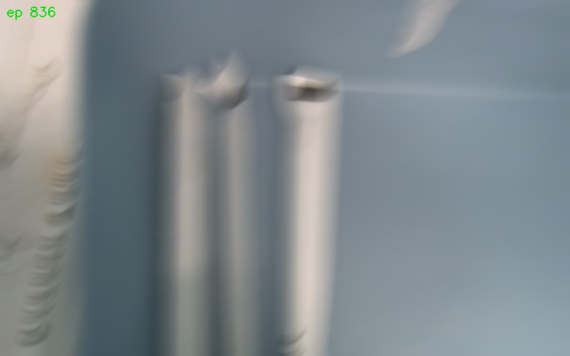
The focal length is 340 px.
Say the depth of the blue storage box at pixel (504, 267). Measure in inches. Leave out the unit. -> 4.4
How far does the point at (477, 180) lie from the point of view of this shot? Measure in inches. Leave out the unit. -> 4.6
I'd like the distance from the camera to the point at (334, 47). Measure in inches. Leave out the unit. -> 4.1
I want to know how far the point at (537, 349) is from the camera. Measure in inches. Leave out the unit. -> 4.2
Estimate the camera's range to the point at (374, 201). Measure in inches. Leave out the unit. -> 4.3
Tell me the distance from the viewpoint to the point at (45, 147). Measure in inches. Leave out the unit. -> 3.8
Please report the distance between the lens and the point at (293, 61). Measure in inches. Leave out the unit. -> 4.2
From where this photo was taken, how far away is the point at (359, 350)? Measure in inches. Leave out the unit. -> 3.8
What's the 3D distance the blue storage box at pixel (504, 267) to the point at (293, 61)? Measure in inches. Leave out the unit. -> 3.7
